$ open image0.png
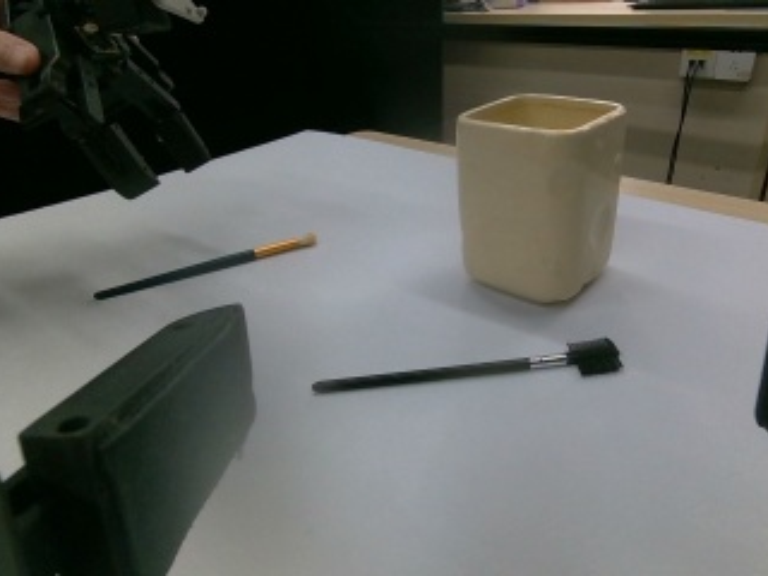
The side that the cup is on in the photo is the right.
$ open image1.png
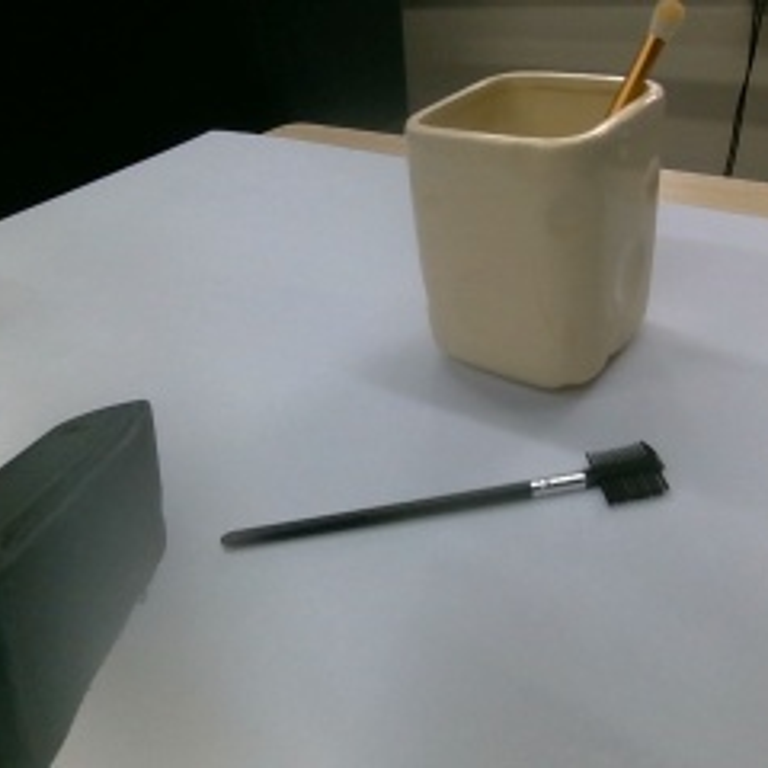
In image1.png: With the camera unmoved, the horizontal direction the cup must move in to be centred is left.
